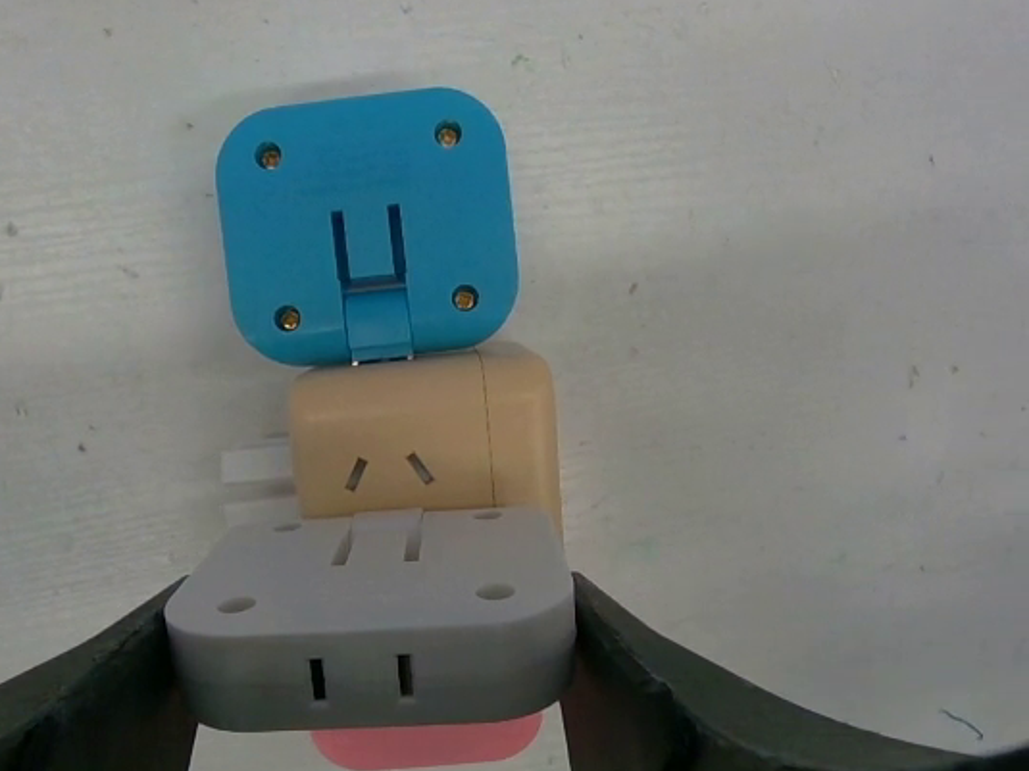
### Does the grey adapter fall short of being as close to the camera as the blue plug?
no

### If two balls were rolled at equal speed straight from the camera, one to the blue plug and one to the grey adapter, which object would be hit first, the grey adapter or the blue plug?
the grey adapter

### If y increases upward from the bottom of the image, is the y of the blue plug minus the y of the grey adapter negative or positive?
positive

